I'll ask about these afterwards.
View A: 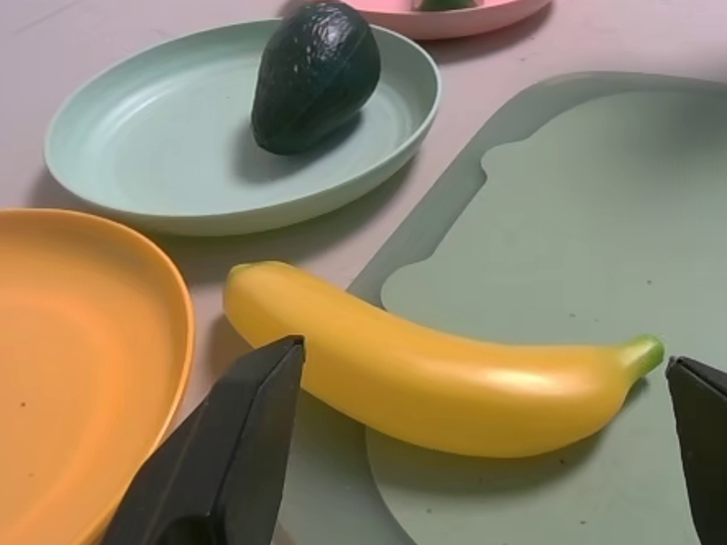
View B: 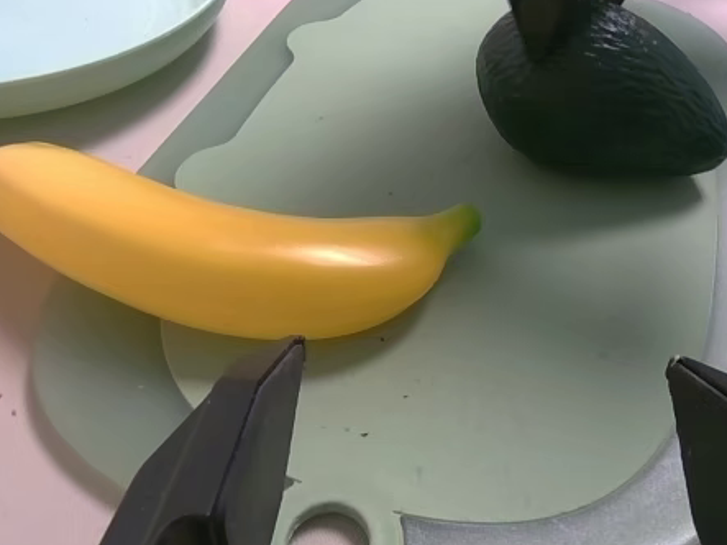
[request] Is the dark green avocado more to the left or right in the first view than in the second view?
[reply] Left
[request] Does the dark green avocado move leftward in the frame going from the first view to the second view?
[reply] No
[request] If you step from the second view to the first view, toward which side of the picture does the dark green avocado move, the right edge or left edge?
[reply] Left edge
